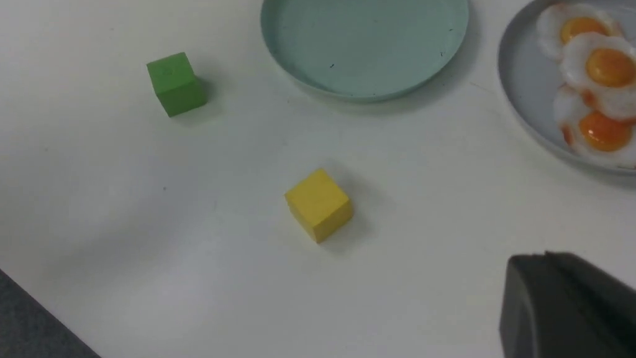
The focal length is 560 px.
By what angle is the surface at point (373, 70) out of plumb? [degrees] 89 degrees
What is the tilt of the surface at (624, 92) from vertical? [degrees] 82 degrees
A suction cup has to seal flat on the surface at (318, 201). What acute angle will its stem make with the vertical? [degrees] 0 degrees
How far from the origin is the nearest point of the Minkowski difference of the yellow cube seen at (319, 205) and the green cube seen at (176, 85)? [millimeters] 133 mm
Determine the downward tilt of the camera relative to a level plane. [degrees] 63 degrees
